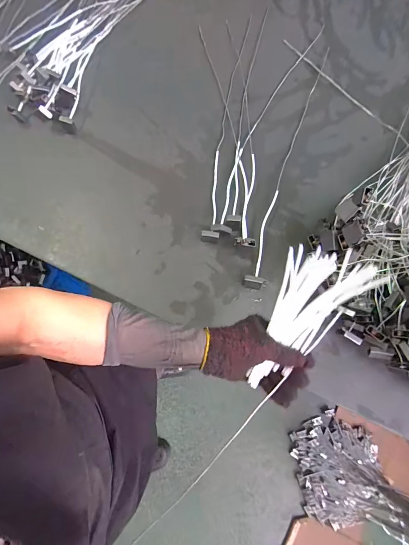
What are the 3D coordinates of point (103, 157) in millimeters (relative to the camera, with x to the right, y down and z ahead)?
(-212, -240, 648)

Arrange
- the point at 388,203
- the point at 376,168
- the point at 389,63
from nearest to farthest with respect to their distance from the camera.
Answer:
1. the point at 388,203
2. the point at 376,168
3. the point at 389,63

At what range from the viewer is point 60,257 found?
0.592m

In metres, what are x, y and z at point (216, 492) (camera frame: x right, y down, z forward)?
(0.044, 0.817, 1.152)

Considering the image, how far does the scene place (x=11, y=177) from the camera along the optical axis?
2.165ft

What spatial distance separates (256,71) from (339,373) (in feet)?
2.192

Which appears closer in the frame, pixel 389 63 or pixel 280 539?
pixel 389 63

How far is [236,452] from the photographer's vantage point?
1193mm

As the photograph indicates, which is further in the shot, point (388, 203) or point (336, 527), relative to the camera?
point (336, 527)

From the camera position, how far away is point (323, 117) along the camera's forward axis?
66.2 cm

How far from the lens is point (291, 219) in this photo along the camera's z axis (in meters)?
0.601

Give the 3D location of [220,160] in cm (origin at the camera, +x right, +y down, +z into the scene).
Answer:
(3.2, -22.9, 63.7)

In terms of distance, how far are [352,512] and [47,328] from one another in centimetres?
121.6

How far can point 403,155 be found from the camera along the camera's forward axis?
0.595 metres

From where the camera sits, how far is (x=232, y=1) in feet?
2.493

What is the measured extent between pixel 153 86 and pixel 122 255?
36.7 cm

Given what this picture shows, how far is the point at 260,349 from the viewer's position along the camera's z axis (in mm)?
388

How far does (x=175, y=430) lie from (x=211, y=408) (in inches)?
6.23

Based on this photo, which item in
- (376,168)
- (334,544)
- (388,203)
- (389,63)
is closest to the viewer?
(388,203)

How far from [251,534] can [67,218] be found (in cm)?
122.9

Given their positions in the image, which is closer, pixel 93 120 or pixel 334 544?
pixel 93 120

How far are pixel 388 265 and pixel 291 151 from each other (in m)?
0.307

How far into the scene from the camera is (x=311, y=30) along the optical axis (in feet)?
2.370
